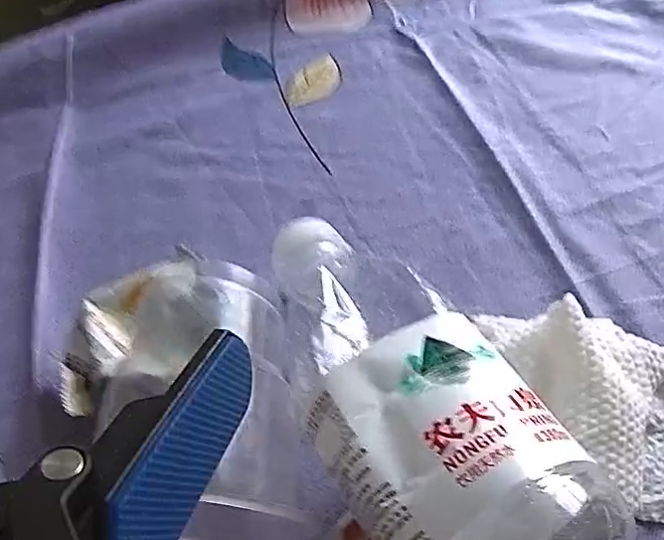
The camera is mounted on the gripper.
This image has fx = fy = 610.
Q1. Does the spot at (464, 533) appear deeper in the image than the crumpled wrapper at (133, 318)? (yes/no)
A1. no

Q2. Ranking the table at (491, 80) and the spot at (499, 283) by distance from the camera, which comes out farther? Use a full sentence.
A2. Ranking the table at (491, 80) and the spot at (499, 283) by depth, the farther comes out as the table at (491, 80).

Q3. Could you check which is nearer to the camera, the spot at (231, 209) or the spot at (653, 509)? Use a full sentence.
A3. From the camera's viewpoint, the closer of the spot at (231, 209) and the spot at (653, 509) is the spot at (653, 509).

